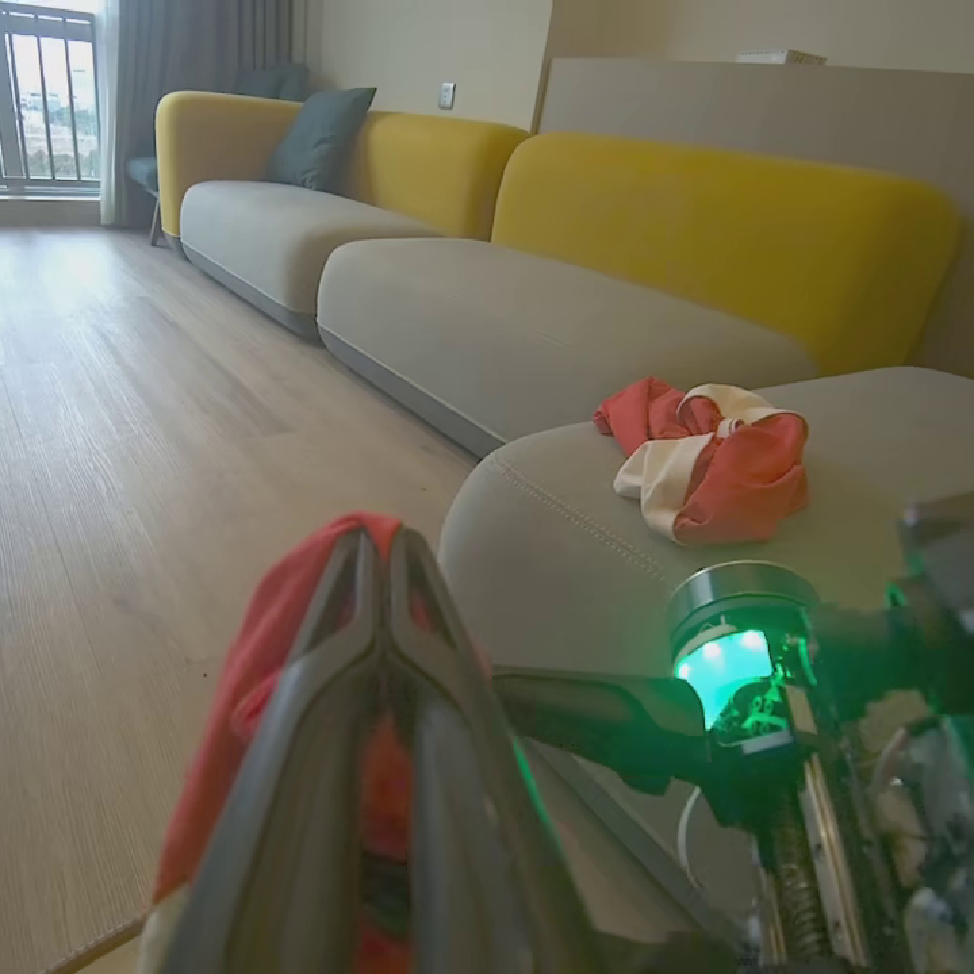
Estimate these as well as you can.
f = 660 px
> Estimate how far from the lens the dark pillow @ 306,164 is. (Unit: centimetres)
roughly 261.6 cm
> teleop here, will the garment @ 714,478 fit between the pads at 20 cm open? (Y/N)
Y
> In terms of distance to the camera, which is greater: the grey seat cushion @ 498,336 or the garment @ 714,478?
the grey seat cushion
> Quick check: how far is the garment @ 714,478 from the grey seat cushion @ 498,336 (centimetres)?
roughly 78.3 cm
